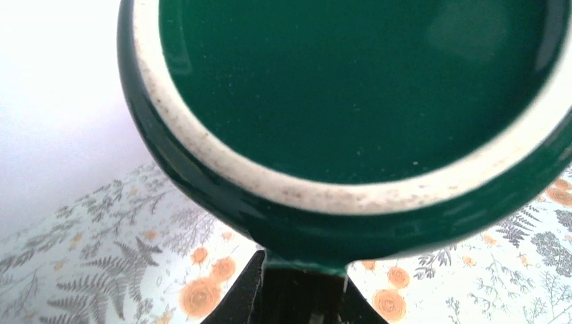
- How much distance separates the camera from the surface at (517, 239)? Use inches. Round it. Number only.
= 16
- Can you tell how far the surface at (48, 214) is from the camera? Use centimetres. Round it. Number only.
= 42
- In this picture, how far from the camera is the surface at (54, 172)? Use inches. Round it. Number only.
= 16
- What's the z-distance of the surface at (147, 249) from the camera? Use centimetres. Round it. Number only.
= 38
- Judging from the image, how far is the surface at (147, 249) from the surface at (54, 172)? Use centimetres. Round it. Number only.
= 17
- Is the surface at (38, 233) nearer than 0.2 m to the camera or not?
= no
